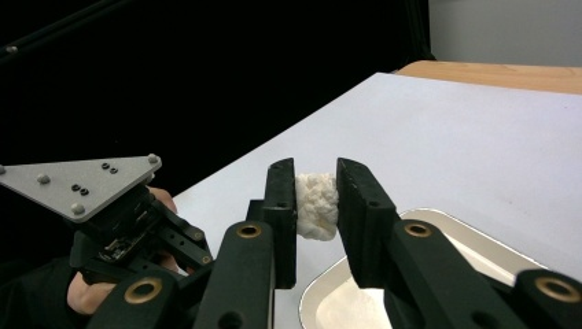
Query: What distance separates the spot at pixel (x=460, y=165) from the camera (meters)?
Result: 0.310 m.
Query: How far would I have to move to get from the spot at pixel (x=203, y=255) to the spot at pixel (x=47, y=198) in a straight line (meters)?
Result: 0.102 m.
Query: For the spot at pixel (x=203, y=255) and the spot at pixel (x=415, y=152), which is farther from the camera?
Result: The spot at pixel (x=415, y=152).
